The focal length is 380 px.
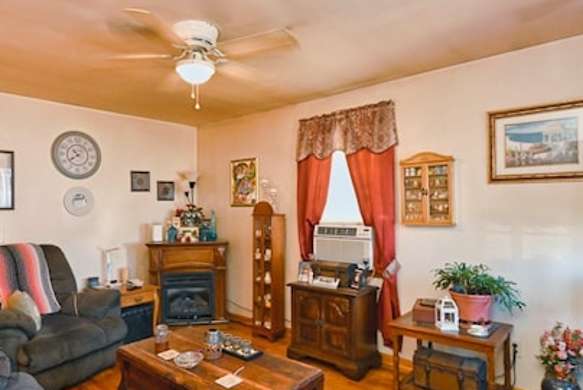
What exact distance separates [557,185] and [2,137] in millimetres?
4480

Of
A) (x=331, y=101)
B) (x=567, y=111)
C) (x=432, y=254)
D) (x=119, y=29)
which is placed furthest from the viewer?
(x=331, y=101)

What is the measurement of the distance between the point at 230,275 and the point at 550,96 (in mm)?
3486

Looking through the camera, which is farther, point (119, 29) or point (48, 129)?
point (48, 129)

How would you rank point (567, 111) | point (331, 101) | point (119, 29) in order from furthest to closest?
point (331, 101)
point (567, 111)
point (119, 29)

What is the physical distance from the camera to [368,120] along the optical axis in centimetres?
348

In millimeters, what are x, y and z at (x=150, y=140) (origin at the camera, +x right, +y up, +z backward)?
(-1718, 649, -4510)

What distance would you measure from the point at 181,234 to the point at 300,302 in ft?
5.83

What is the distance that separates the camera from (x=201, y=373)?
184 centimetres

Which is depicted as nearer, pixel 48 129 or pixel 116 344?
pixel 116 344

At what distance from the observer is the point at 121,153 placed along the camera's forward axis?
13.9ft

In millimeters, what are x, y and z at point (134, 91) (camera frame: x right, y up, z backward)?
(-1441, 937, -3407)

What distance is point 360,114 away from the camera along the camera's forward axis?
11.6ft

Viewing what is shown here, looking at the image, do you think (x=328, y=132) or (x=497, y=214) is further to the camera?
(x=328, y=132)

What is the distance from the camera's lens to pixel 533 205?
2786 millimetres

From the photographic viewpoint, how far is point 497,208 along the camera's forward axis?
2.92 meters

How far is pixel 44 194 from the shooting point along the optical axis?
3.58m

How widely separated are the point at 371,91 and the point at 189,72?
1.89 m

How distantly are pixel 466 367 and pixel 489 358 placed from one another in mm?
197

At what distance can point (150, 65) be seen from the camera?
9.16ft

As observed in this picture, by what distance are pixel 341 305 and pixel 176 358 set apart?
154 cm

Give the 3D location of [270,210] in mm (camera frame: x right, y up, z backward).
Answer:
(-240, -165, -4009)

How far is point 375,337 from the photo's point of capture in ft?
10.9
